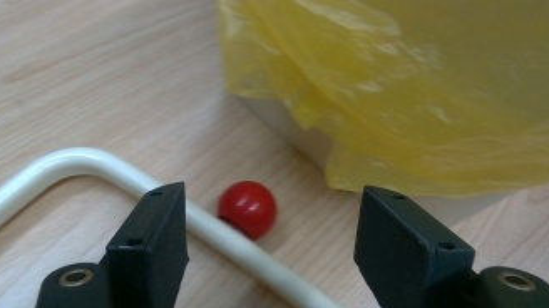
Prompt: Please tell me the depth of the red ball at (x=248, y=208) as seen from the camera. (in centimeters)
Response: 14.3

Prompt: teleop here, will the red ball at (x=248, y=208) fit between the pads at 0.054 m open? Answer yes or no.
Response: yes

